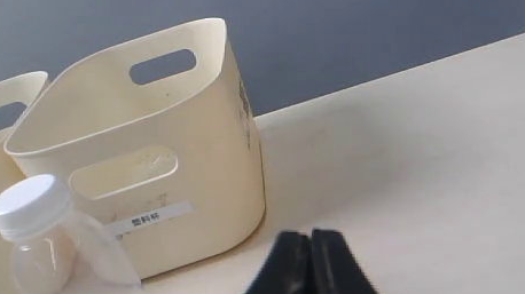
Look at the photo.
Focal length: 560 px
Gripper-frame vertical error to the bottle seen at (76, 286)?
1: up by 13.4 centimetres 2: down by 13.4 centimetres
=> 2
How far should you strafe to line up with the bottle seen at (76, 286)?
1: right by 13.4 centimetres 2: left by 13.4 centimetres
=> 2
Would the gripper still be short of the bottle seen at (76, 286) after advancing 40 centimetres in the direction it points?
1: No 2: Yes
=> 1
